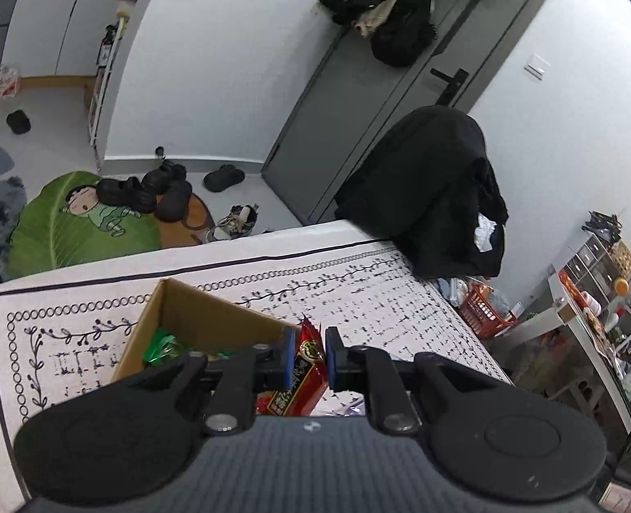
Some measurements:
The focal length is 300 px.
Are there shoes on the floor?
Yes, there are several dark shoes on the floor.
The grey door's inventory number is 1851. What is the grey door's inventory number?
The grey door's inventory number is 1851.
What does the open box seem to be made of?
It seems to be made of cardboard.
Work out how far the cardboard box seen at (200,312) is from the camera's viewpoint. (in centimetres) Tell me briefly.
Roughly 26.4cm from the viewpoint.
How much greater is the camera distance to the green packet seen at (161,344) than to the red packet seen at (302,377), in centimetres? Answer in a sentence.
The green packet seen at (161,344) is farther by 12.2cm.
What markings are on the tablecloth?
Dark writing, leafy vines and border lines
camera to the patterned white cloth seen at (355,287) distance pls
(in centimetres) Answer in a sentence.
Its depth is about 51.1cm.
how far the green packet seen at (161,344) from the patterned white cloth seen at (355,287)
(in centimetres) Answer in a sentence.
They're about 33.8cm apart.
